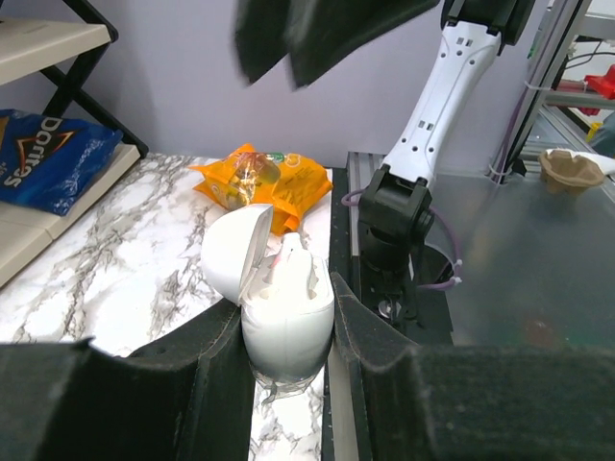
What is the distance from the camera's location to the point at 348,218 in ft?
2.07

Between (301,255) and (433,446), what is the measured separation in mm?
79

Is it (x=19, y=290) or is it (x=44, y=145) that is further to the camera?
(x=44, y=145)

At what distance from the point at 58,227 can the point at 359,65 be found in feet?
1.79

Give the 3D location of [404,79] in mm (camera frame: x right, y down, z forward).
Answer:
(168, -278, 668)

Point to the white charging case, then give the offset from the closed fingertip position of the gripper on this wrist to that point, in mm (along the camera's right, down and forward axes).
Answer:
(285, 336), offset (1, 5, -62)

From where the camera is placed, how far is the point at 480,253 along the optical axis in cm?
58.1

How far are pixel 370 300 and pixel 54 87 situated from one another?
26.76 inches

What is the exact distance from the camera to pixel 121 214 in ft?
1.95

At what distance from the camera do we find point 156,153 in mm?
736

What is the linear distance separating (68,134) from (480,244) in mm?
676

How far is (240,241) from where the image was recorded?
0.314ft

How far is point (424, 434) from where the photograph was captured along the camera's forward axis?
3.0 centimetres

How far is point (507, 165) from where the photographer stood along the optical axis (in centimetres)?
72.6

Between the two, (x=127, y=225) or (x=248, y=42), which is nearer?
(x=248, y=42)

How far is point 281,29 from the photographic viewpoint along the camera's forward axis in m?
0.12

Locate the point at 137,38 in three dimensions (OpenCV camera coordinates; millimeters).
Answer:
(-295, -336, 638)
